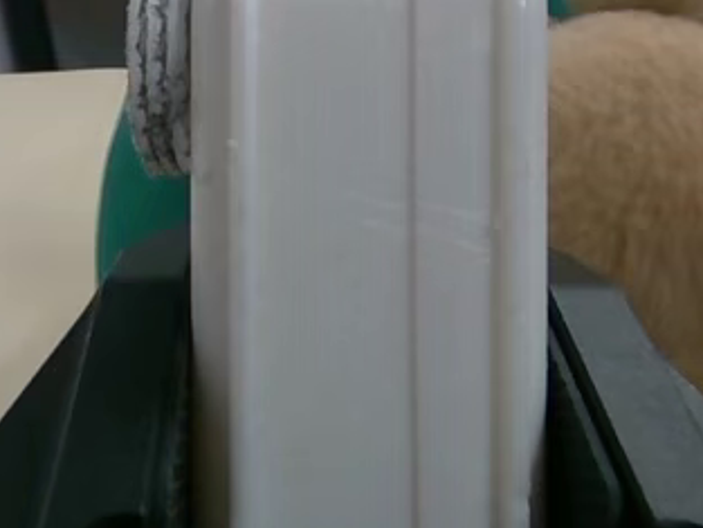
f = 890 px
How much more distant than the surface at (313,347) is the surface at (618,232)?
=> 0.048 metres
What's the range from the camera to the surface at (225,185)?
=> 0.066 metres
What's the z-distance of the surface at (522,326) from the camera?
=> 0.067 metres
